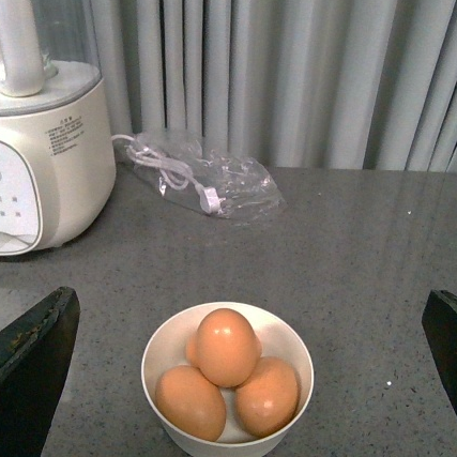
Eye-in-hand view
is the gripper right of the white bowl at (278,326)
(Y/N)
N
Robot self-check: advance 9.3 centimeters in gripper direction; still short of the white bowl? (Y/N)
Y
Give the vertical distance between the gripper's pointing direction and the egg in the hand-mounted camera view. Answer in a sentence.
In the end effector frame, the vertical misalignment between the approach axis and the egg is 14.6 centimeters down.
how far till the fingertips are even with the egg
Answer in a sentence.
In the gripper's forward direction, the gap from the tips to the egg measures 11.7 centimeters.
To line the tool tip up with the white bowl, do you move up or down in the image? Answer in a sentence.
In the camera picture, the jaws need to travel toward the white bowl by going down.
